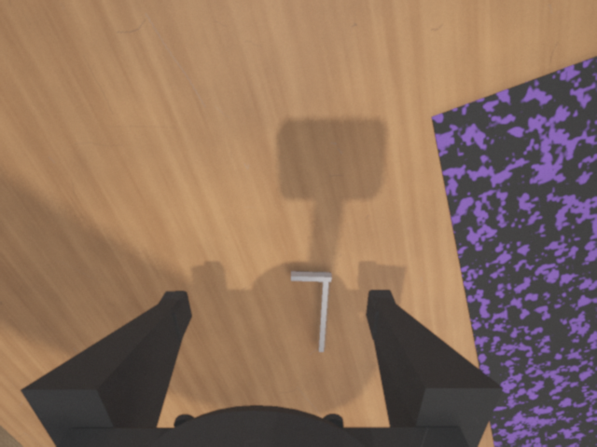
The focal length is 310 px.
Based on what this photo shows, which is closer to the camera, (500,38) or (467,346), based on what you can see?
(500,38)

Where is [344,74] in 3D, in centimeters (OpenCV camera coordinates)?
(2.0, -6.5, 13.4)

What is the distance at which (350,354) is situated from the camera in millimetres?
205

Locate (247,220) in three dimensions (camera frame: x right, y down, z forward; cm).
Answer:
(-2.7, -0.2, 16.5)

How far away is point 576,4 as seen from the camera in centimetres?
12.2

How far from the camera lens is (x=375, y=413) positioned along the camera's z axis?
0.230 m

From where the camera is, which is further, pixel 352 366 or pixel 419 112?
pixel 352 366

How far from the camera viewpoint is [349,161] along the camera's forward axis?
150 millimetres

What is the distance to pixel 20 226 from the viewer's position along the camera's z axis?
0.170 meters

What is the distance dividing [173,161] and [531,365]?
0.255m

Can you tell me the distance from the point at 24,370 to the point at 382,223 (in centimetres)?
26.8

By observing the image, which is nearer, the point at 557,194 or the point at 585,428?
the point at 557,194

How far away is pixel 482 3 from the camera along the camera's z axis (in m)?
0.122

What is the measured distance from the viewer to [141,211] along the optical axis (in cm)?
16.4

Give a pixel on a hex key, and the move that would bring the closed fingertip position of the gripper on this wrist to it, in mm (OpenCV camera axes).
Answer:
[323, 301], offset (23, 11, 47)

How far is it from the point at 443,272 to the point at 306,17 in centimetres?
14.7

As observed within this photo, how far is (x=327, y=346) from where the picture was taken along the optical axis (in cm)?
20.3

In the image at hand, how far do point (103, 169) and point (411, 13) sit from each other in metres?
0.158
